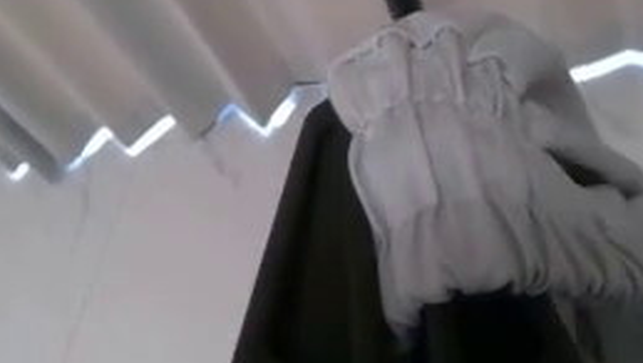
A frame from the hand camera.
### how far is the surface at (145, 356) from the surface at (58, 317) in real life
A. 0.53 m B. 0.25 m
B

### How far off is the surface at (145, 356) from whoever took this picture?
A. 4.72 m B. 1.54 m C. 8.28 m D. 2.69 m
B

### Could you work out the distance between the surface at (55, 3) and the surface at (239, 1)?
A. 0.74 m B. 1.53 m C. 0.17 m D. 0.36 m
D

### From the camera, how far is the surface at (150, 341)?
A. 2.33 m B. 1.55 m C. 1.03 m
B

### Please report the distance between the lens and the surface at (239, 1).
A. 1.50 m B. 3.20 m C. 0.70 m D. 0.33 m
A

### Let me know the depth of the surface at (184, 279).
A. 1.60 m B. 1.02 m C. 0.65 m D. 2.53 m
A

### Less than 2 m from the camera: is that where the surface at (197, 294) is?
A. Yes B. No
A

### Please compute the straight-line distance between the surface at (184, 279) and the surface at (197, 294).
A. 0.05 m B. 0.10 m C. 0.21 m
A

